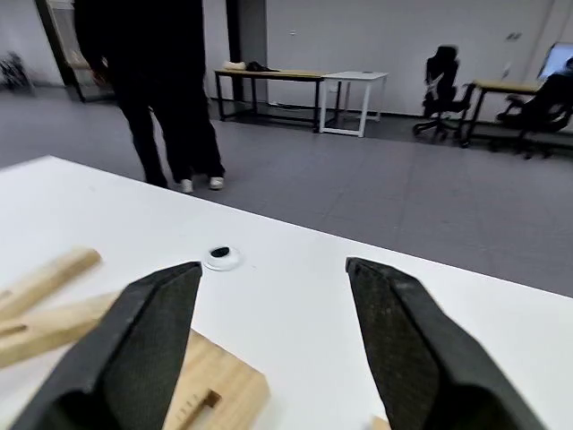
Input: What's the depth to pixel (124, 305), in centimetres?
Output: 6.4
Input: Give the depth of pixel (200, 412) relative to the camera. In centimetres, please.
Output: 19.2
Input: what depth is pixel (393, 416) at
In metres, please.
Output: 0.070
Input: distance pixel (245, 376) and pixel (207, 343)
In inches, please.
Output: 1.8
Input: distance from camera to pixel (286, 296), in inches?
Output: 12.4
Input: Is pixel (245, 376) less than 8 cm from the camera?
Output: No
